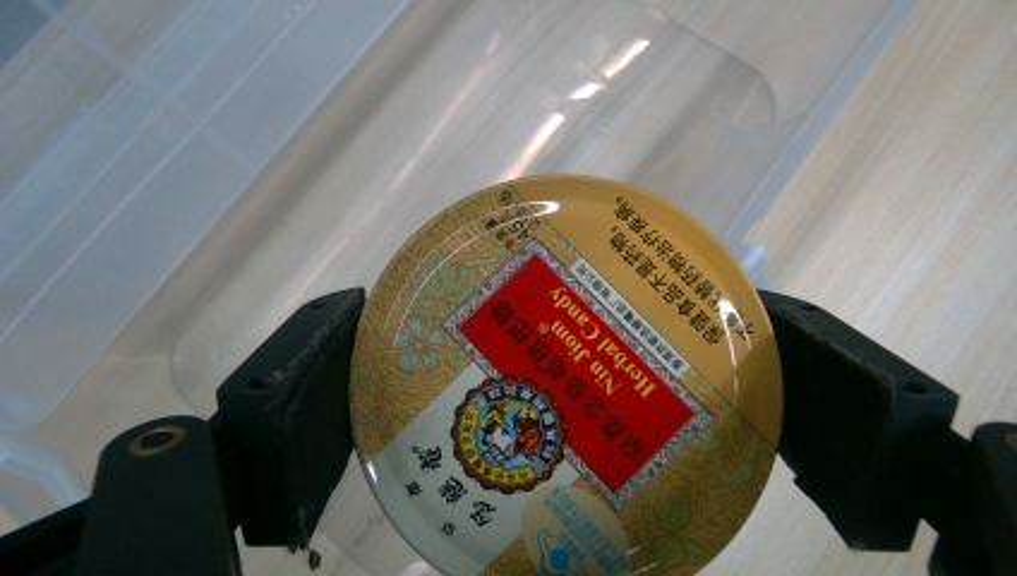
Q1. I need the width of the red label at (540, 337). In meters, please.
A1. 0.014

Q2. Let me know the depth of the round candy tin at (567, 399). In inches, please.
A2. 3.1

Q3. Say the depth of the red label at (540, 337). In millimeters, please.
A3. 80

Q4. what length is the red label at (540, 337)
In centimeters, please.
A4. 3.4

